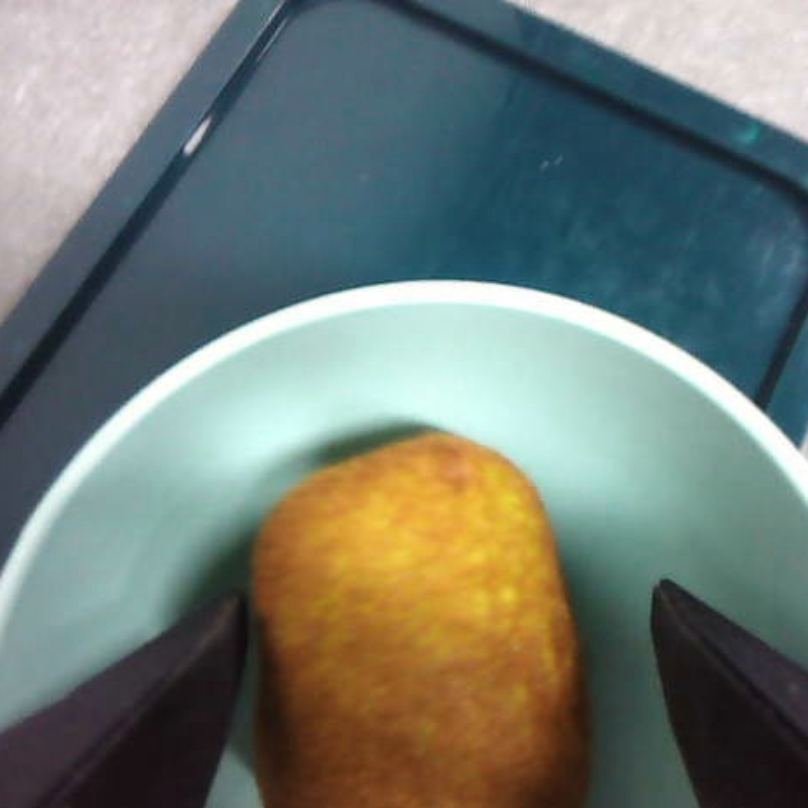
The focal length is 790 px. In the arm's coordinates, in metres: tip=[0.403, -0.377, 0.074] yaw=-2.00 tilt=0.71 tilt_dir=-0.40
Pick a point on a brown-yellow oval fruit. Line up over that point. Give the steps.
Brown-yellow oval fruit: pixel (424, 645)
Spot straight below the gripper: (459, 607)
Offset right in the image: about -0.005 m
Offset up in the image: about -0.007 m
Image right, in the arm's axes = (cos(yaw), sin(yaw)) = (cos(-2.00), sin(-2.00)) = (-0.416, -0.909)
Image up, in the arm's axes = (-sin(yaw), cos(yaw)) = (0.909, -0.416)
Move = offset right * image right + offset up * image up = -0.005 * (-0.416, -0.909) + (-0.007) * (0.909, -0.416) = (-0.004, 0.007) m
Goal = tip + move = (0.403, -0.377) + (-0.004, 0.007) = (0.399, -0.370) m
Length of the move = sqrt((-0.004)^2 + 0.007^2) = 0.008 m
Already lined up (within 0.02 m)? 0.008 < 0.02, so yes
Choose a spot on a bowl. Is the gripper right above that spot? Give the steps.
Bowl: pixel (579, 348)
Spot straight below the gripper: (459, 607)
Offset right in the image: about 0.020 m
Offset up in the image: about 0.039 m
Image right, in the arm's axes = (cos(yaw), sin(yaw)) = (cos(-2.00), sin(-2.00)) = (-0.416, -0.909)
Image up, in the arm's axes = (-sin(yaw), cos(yaw)) = (0.909, -0.416)
Move = offset right * image right + offset up * image up = 0.020 * (-0.416, -0.909) + 0.039 * (0.909, -0.416) = (0.027, -0.034) m
Goal = tip + move = (0.403, -0.377) + (0.027, -0.034) = (0.430, -0.411) m
Length of the move = sqrt(0.027^2 + (-0.034)^2) = 0.043 m
Lined up (within 0.02 m)? 0.043 >= 0.02, so no
